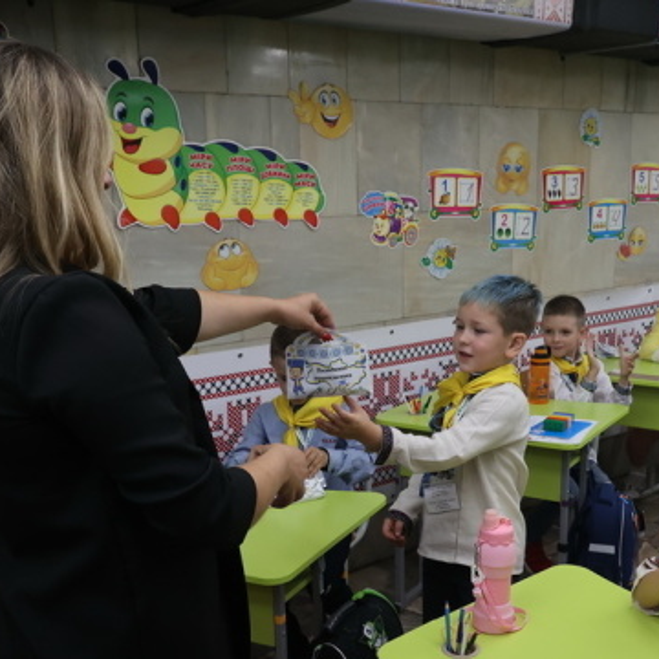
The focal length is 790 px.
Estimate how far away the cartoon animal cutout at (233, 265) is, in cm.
332.4
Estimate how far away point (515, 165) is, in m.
4.387
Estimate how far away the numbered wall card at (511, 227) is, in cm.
444.5
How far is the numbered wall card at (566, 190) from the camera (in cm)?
468.4
